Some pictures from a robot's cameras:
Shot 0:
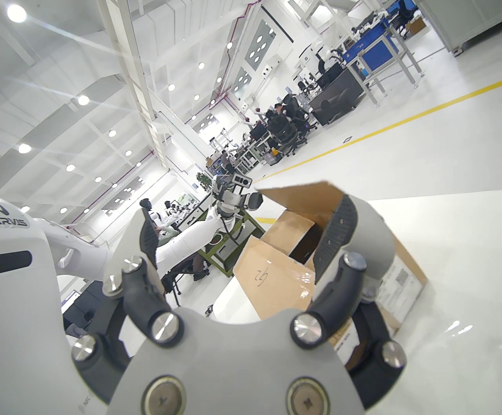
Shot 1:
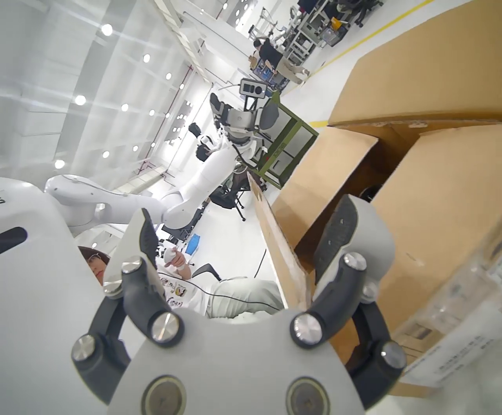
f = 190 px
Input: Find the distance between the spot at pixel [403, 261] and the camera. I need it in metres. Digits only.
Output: 0.14
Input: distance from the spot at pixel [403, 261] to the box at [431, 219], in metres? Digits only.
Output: 0.04
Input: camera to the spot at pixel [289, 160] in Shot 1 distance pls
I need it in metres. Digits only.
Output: 2.09
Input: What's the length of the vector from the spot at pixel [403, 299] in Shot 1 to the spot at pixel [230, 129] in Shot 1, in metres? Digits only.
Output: 0.43
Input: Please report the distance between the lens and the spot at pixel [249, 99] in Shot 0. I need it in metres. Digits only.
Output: 6.10
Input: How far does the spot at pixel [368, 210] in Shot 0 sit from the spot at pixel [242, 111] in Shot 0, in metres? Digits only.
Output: 6.68
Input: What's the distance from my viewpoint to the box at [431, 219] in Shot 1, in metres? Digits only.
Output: 0.14
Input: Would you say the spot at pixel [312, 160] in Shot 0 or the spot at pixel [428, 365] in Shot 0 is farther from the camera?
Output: spot at pixel [312, 160] in Shot 0
